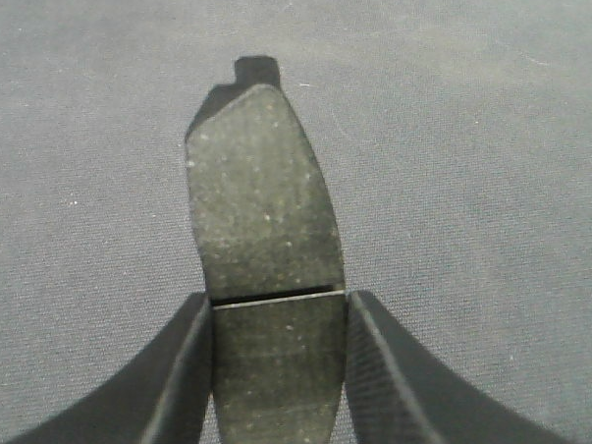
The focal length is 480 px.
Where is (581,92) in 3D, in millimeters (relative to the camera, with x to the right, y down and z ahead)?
(248, -113, 428)

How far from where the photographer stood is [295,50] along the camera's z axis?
447mm

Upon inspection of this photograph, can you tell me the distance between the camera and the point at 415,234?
0.333m

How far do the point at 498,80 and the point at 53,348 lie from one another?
15.99 inches

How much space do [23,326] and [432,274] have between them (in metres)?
0.251

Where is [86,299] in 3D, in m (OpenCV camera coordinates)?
(-0.130, 0.048, 0.299)

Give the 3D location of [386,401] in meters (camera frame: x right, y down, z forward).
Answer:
(0.017, 0.033, 0.093)

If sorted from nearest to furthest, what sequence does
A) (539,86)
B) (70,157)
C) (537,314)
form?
(537,314)
(70,157)
(539,86)

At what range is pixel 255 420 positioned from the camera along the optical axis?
0.408 feet

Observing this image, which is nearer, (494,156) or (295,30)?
(494,156)

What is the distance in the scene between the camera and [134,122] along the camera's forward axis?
39.3 cm

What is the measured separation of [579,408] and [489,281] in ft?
0.270

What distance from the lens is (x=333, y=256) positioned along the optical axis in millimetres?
118

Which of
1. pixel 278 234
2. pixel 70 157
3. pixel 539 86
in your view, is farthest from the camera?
pixel 539 86

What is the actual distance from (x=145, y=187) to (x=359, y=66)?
22.1 centimetres

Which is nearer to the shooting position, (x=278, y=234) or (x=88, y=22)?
(x=278, y=234)

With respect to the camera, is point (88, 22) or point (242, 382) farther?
point (88, 22)

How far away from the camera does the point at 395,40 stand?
1.514ft

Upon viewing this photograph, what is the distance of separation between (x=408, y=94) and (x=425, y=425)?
0.379m

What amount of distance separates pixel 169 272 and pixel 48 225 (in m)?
0.097

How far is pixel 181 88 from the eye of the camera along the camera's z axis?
418mm

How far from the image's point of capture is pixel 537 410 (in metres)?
0.269

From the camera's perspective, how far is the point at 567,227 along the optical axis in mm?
347
